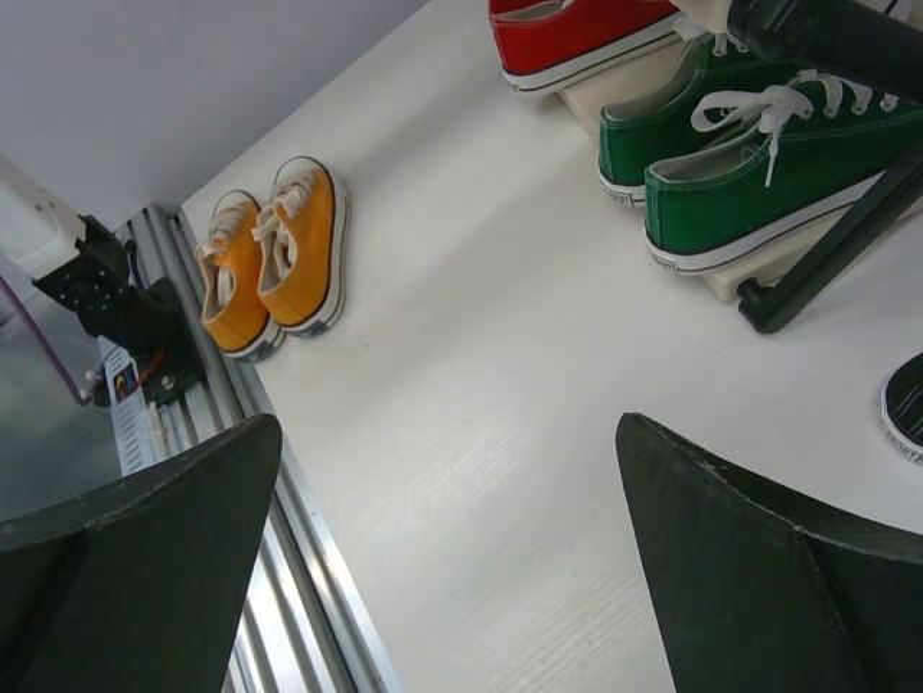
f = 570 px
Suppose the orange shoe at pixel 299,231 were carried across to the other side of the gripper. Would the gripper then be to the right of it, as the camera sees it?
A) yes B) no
B) no
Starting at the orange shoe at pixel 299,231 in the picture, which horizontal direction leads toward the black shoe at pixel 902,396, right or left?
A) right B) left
A) right
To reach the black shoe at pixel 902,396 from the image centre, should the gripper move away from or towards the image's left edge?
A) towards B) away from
B) away from
